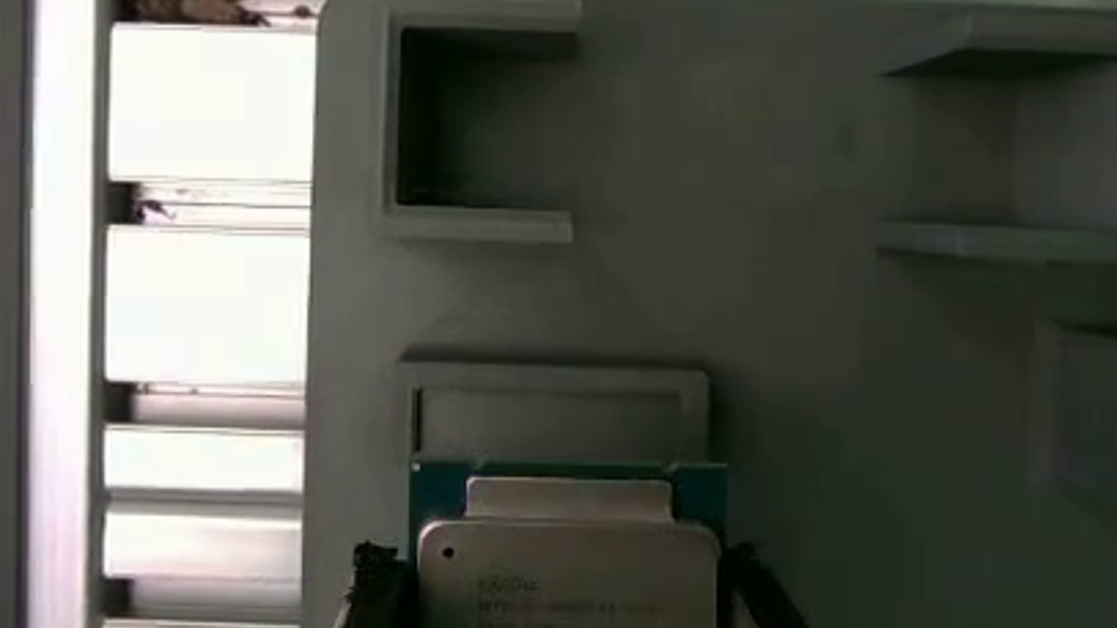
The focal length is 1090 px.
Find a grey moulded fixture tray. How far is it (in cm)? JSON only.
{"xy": [1036, 105], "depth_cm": 20.0}
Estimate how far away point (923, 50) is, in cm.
18.9
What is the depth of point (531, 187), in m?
0.208
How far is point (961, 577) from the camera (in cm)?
21.2
